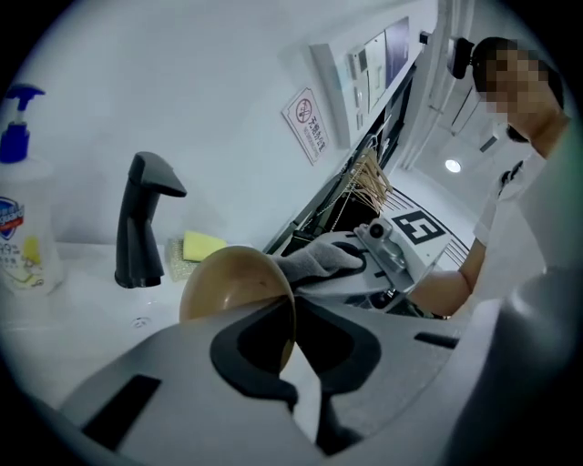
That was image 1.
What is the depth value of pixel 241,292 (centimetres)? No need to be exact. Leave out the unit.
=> 13
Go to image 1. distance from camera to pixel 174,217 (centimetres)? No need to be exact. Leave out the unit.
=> 23
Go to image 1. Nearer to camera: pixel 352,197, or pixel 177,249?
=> pixel 177,249
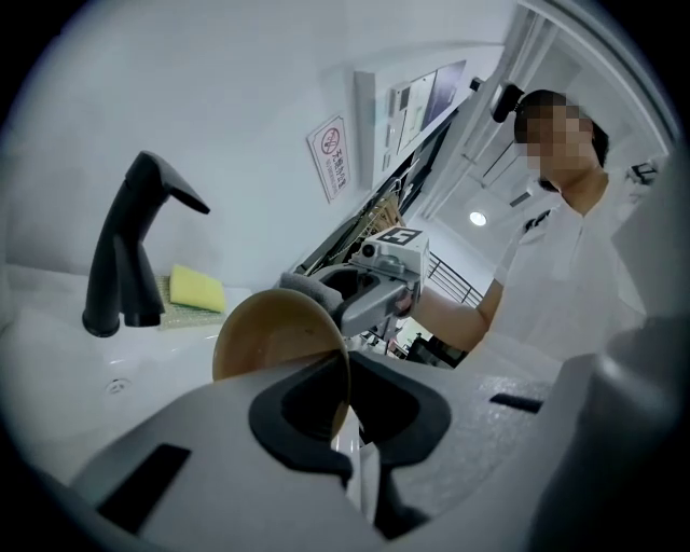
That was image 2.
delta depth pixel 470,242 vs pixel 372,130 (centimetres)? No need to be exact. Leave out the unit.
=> 449
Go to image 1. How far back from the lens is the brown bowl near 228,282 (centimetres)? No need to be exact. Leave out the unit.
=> 13
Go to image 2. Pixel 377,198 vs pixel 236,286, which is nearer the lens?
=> pixel 236,286
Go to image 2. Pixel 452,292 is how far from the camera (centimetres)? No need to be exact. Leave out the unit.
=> 469
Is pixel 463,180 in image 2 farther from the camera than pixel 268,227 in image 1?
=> Yes
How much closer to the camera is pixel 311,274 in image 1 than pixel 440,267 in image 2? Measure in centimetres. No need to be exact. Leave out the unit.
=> 499
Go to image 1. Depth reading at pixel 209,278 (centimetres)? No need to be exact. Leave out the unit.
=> 13
